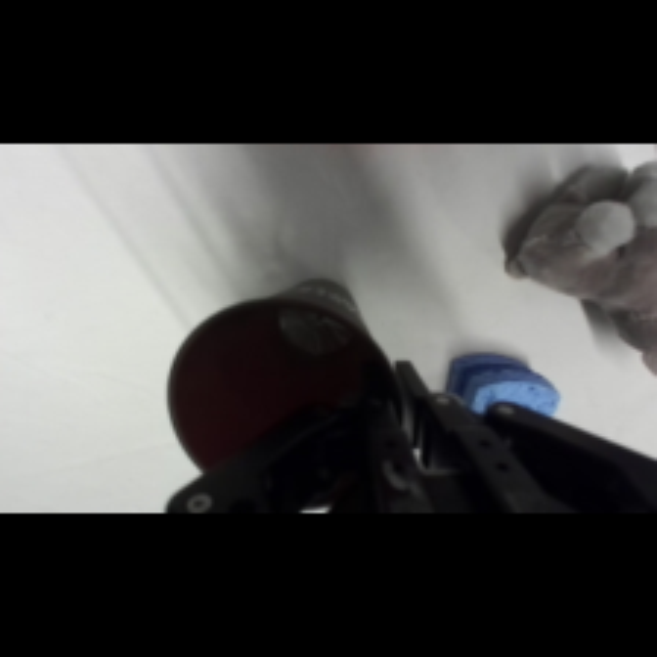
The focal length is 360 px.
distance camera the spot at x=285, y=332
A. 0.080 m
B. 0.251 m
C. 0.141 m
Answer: B. 0.251 m
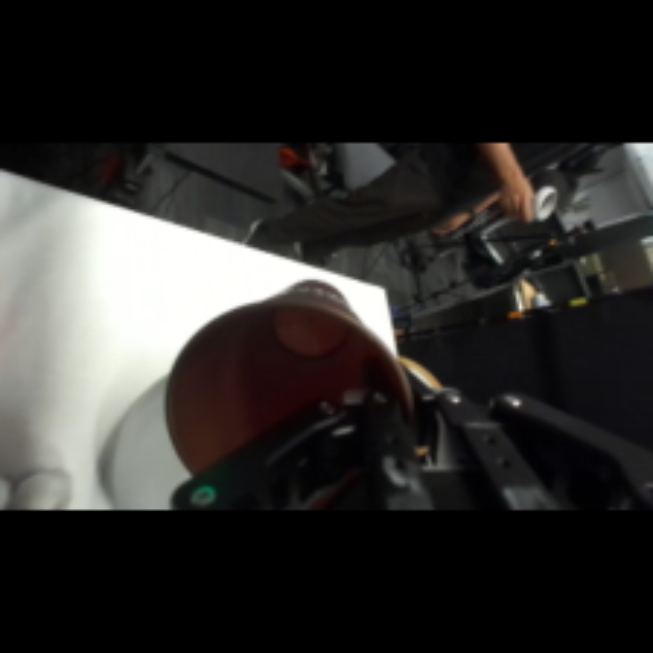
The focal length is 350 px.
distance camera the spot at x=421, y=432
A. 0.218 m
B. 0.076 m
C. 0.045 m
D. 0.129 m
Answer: D. 0.129 m
